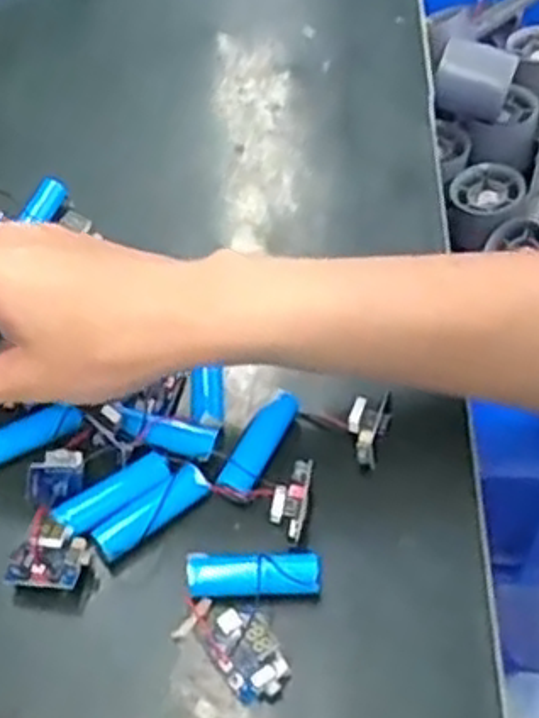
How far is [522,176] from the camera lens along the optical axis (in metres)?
0.794

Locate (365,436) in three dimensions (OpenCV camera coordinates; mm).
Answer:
(38, 30, 415)

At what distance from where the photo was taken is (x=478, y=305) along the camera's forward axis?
0.380m

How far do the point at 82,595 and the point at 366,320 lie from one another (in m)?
0.155

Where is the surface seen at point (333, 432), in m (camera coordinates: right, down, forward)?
(0.026, 0.030, 0.434)

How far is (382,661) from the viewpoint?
388 mm

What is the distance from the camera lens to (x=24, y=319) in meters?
0.361

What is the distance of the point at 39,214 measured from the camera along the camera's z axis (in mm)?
498

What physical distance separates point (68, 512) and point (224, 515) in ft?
0.206

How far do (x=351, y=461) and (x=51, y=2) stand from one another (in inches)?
14.71

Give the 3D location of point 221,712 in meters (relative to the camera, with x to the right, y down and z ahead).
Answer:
(-0.018, 0.125, 0.373)

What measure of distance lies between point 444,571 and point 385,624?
3.2 centimetres

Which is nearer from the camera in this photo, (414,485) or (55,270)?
(55,270)

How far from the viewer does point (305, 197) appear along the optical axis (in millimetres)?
513

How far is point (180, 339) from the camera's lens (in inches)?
14.43

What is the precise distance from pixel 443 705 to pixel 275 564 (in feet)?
0.249

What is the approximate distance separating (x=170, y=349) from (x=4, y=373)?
6.7 cm

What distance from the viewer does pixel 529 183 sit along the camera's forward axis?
31.56 inches

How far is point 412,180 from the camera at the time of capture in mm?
515
